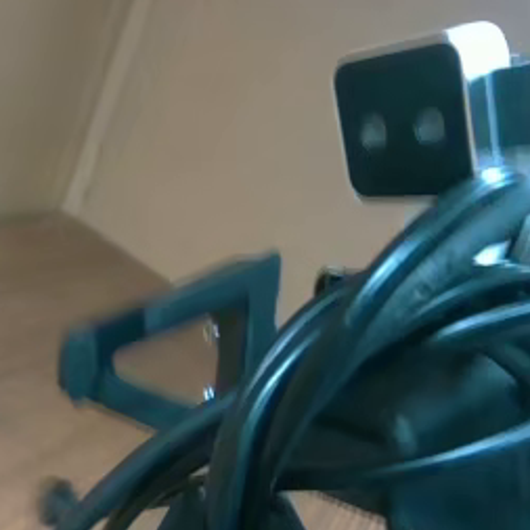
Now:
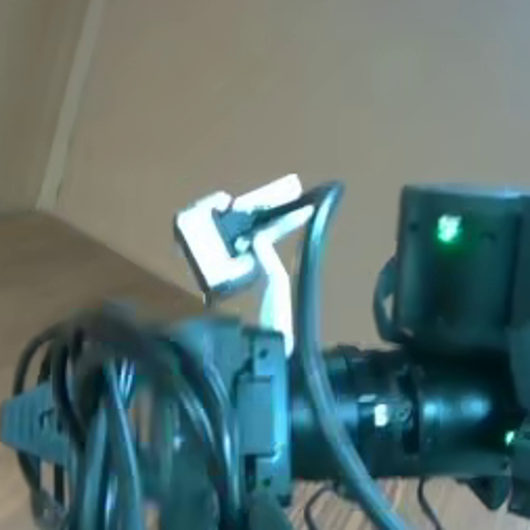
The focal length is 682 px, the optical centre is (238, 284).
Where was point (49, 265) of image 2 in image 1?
[70, 269]
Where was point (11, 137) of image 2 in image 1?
[41, 134]
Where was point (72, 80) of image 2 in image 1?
[108, 81]
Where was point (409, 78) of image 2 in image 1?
hidden
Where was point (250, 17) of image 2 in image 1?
[299, 28]
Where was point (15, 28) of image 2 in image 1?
[55, 22]
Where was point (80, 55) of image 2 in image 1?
[118, 56]
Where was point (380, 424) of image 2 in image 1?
hidden
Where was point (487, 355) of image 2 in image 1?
moved
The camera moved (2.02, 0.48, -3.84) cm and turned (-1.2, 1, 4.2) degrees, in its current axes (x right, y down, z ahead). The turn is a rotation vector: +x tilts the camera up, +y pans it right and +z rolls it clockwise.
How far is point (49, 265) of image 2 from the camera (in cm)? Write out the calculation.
In image 1: (70, 269)
Lens distortion: small
Corrected for the turn = (70, 269) rotated by (1.2, -1, -4.2) degrees = (56, 267)
Parallax in x = 56 − 49 = 7 px, too small to triangulate
Depth by eye ≈ 90.3 cm
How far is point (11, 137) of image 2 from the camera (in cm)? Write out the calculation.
In image 1: (41, 134)
Lens distortion: small
Corrected for the turn = (41, 134) rotated by (1.2, -1, -4.2) degrees = (16, 134)
Parallax in x = 16 − 11 = 5 px, too small to triangulate
Depth by eye ≈ 92.1 cm
